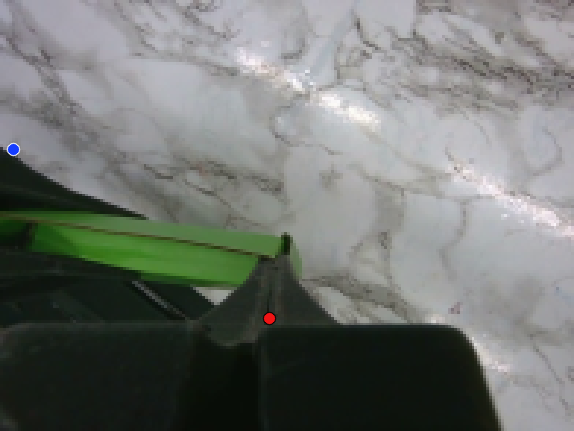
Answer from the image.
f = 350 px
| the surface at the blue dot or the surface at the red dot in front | the surface at the red dot |
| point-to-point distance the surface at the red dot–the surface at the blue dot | 14.9 inches |
